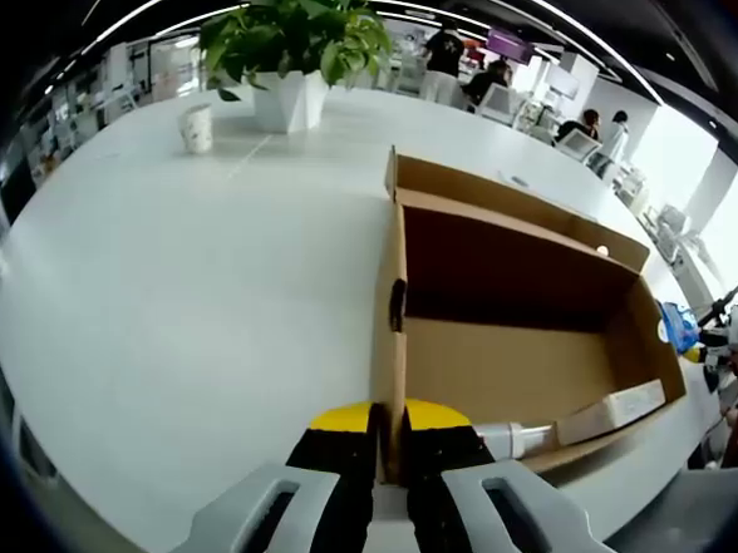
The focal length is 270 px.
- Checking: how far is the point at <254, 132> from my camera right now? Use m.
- 0.443 m.
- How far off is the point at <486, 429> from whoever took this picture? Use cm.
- 13.7 cm.
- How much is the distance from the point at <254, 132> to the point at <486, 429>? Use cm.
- 58.4 cm.
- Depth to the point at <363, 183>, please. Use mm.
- 347 mm.
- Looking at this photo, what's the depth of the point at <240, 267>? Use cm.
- 23.1 cm.
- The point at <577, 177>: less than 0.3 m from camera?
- No.
